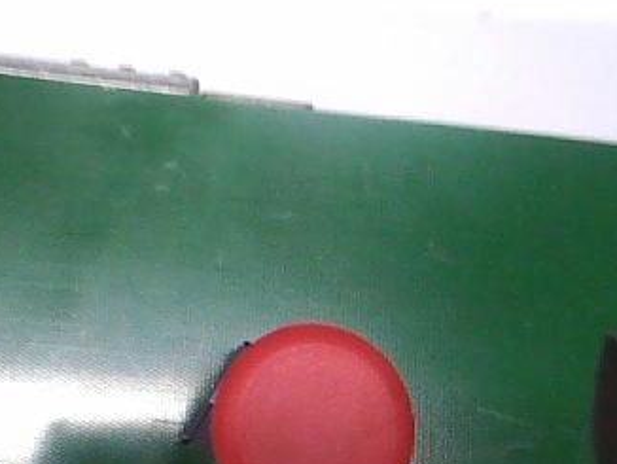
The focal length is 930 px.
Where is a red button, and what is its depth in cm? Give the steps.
Location: (313, 427)
Edge pixels: (212, 429), (413, 429)
Size in the image = 413 − 212 = 201 px
Actual size ≈ 3.5 cm
Depth = focal length × actual size / size in the image = 930 × 3.5 / 201 = 16.2 cm
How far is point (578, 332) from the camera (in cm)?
25.8
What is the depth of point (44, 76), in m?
0.26
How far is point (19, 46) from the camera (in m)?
0.33
